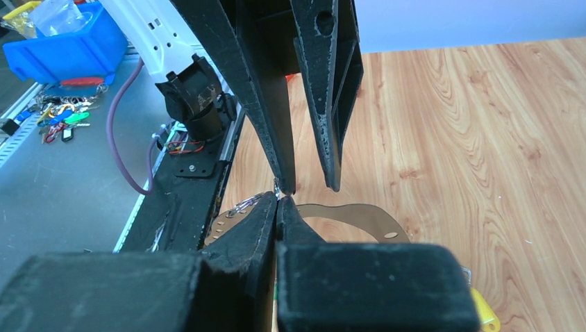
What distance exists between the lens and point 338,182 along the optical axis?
15.2cm

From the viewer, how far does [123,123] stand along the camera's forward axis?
60.8 cm

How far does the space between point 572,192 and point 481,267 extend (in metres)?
0.17

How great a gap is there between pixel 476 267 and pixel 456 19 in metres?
0.52

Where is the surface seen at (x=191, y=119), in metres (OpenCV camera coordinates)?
(-0.163, -0.075, 0.475)

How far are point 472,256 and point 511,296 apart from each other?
53 mm

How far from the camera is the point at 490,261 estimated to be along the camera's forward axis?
357 millimetres

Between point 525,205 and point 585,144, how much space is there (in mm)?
153

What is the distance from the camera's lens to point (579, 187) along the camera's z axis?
1.305 ft

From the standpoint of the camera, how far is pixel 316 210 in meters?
0.43

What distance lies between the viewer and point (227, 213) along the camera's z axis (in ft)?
1.46

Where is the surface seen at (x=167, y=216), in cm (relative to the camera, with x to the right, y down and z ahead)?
(-19.3, 7.8, 45.6)

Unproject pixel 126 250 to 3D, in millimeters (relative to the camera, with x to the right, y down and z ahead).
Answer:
(-243, 123, 428)

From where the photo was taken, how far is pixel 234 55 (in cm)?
13.0

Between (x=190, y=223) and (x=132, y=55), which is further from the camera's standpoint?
(x=132, y=55)

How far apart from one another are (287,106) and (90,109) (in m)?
0.66

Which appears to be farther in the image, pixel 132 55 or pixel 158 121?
pixel 132 55

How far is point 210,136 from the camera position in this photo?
525 millimetres

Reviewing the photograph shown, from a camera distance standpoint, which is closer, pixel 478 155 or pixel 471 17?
pixel 478 155

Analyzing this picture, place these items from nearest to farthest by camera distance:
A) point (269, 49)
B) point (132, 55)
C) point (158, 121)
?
1. point (269, 49)
2. point (158, 121)
3. point (132, 55)

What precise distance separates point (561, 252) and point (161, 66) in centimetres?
55.5

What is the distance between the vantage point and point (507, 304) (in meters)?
0.33

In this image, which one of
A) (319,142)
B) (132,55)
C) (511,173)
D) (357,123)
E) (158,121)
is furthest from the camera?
(132,55)
